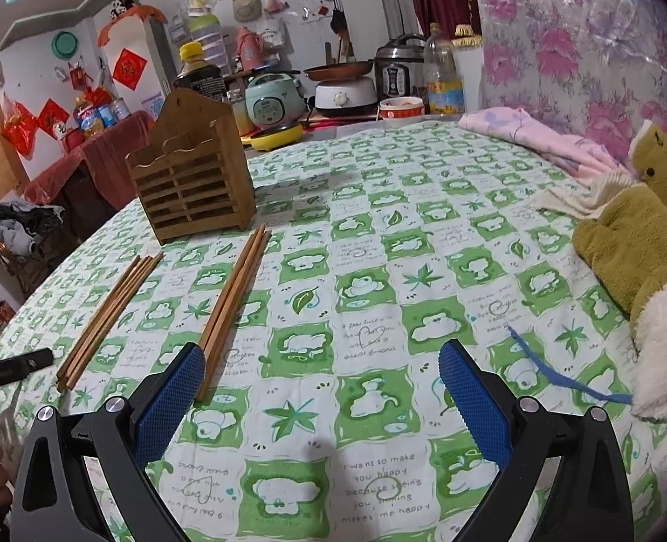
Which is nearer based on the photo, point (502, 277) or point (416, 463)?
point (416, 463)

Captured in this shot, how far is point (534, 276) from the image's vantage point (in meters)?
0.189

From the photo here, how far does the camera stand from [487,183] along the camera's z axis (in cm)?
32.7

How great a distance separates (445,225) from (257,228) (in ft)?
0.673

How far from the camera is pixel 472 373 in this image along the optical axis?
0.087 m

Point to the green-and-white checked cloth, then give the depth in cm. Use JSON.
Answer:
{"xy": [369, 291], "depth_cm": 21.5}

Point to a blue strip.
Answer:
[567, 381]

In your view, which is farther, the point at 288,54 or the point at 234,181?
the point at 288,54

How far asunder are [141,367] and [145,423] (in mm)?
158

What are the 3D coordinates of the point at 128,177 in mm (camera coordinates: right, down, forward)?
(-1424, -648, 1551)

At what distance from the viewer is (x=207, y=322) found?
208mm

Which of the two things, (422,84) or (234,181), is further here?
(422,84)

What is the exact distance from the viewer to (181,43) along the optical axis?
1697mm

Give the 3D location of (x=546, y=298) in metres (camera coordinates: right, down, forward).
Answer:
(0.157, 0.022, 0.169)

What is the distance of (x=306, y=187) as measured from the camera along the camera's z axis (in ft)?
1.344

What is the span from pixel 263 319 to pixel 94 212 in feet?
8.575

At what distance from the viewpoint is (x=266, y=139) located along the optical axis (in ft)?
2.275

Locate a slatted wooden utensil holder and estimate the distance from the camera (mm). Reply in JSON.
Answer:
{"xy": [192, 188], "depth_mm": 311}

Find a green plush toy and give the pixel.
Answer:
[639,244]

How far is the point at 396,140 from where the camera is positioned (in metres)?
0.542

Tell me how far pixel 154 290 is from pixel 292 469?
9.49 inches
